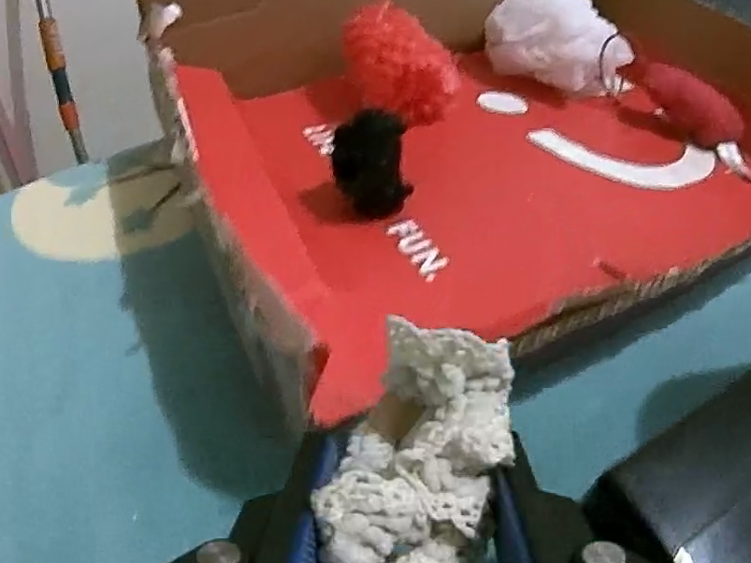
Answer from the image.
Tell me the width of the black pompom at (x=368, y=142) in the real world. No need to be exact. Don't use digits. Answer: Twenty-nine millimetres
Which sits further from the lens, the black pompom at (x=368, y=142) or the red pompom at (x=405, y=75)? Answer: The red pompom
wondering how long the black pompom at (x=368, y=142) is
No need to be exact. Don't use digits. Answer: Forty-eight millimetres
What's the length of the vector from the red pompom at (x=405, y=75) to the black pompom at (x=368, y=142)? No need to be exact. Don't use digits. Answer: Seventy-nine millimetres
